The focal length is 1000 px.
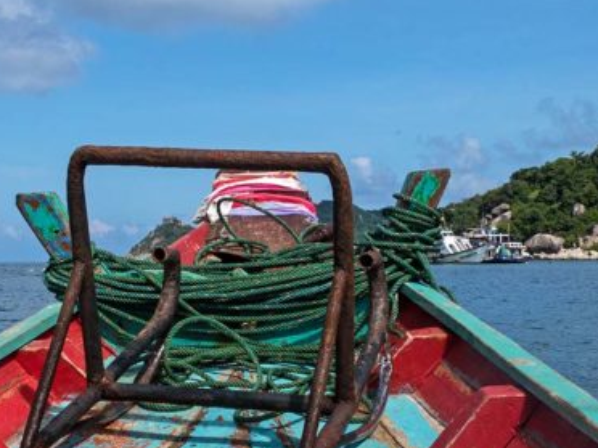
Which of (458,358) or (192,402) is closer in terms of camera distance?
(192,402)

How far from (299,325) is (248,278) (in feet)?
1.04

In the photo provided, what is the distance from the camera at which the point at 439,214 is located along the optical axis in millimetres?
5064

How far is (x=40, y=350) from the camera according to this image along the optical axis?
4.59 meters

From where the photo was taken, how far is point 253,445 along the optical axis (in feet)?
12.1

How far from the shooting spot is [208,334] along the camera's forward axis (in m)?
4.69

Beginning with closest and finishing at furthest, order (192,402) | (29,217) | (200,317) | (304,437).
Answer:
(304,437)
(192,402)
(200,317)
(29,217)

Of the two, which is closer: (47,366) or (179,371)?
(47,366)

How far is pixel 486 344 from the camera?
4107mm

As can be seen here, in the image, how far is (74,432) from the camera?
3.85 meters

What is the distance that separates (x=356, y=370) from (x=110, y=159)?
1093 millimetres

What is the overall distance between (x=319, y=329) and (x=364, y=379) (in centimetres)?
109

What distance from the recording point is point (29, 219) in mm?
5038

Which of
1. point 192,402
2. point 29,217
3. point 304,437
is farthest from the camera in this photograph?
point 29,217

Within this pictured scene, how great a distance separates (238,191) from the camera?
7.45 meters

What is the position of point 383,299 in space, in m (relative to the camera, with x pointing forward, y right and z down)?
(3.96, 0.33, 0.29)

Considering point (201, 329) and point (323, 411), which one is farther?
point (201, 329)

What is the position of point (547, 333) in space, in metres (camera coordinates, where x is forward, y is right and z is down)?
(26.05, 6.35, 2.79)

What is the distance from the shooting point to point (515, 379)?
3.77 meters

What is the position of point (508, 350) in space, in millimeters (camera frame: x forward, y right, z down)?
(3992, 822, 497)

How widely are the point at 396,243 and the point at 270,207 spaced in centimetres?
225

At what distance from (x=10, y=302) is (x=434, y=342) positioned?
142 ft

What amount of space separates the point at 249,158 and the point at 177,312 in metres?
1.84
